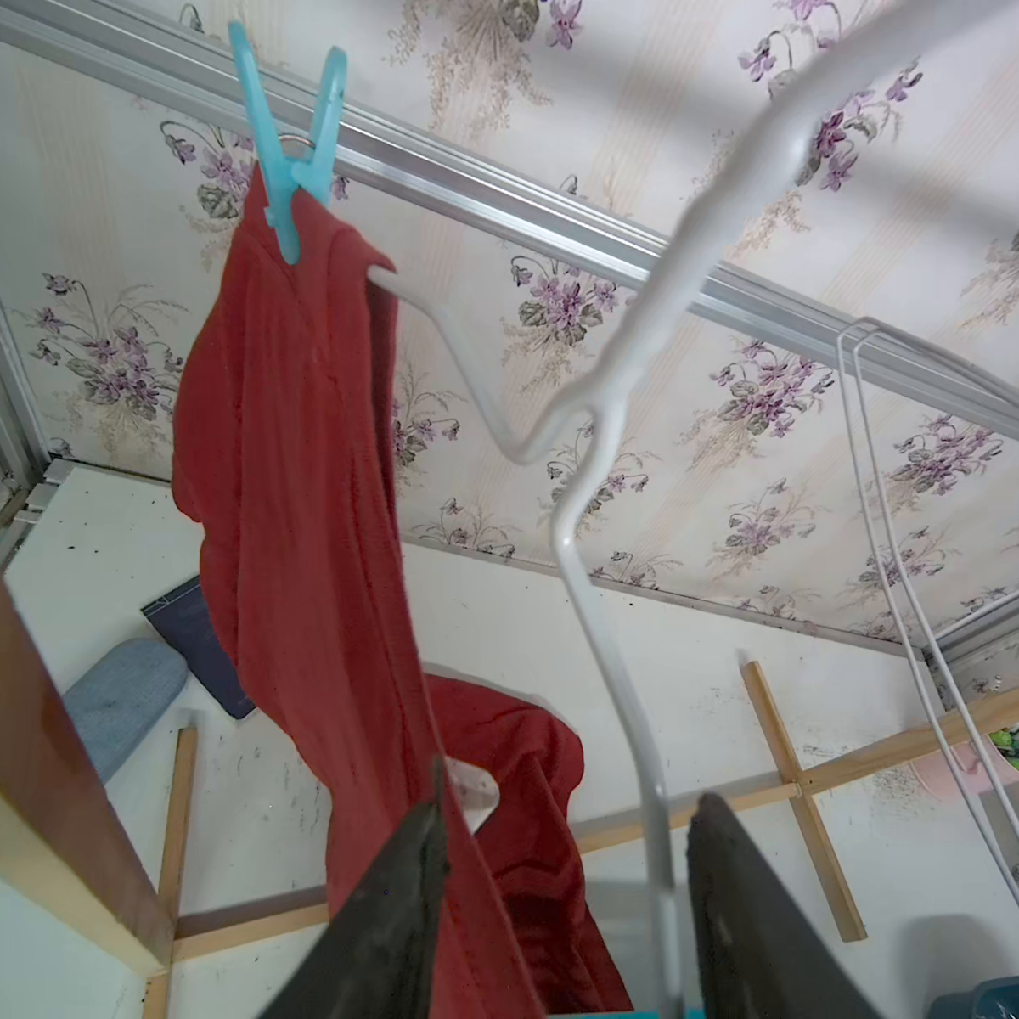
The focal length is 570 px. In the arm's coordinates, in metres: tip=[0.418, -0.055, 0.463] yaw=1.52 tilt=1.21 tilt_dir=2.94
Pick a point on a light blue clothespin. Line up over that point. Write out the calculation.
Light blue clothespin: pixel (289, 175)
Where the gripper would land: (335, 982)
Gap right in the picture ~ -0.091 m
Gap up in the picture ~ 0.156 m
Picture right, in the arm's axes = (cos(yaw), sin(yaw)) = (cos(1.52), sin(1.52)) = (0.051, 0.999)
Picture up, in the arm's axes = (-sin(yaw), cos(yaw)) = (-0.999, 0.051)
Move = gap right * picture right + gap up * picture up = -0.091 * (0.051, 0.999) + 0.156 * (-0.999, 0.051) = (-0.160, -0.083) m
Goal = tip + move = (0.418, -0.055) + (-0.160, -0.083) = (0.258, -0.138) m
Distance to move = sqrt((-0.160)**2 + (-0.083)**2) = 0.180 m
Lined up before moving (within 0.02 m)? 0.180 >= 0.02, so no
